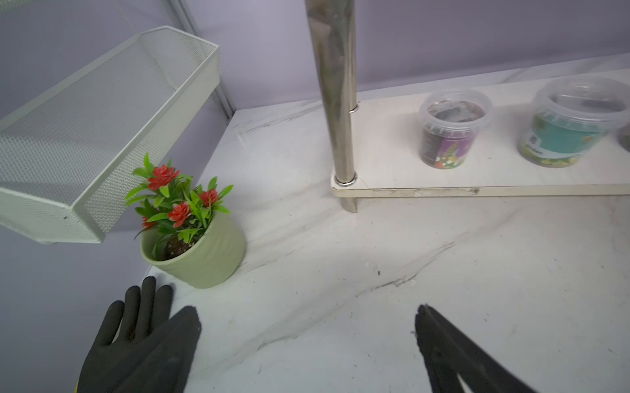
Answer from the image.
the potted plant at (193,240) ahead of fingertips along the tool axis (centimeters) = 14.6
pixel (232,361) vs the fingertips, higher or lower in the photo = lower
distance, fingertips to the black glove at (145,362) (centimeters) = 5.7
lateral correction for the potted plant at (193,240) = left
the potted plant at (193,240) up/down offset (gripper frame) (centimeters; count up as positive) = -7.6
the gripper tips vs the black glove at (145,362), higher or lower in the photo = higher
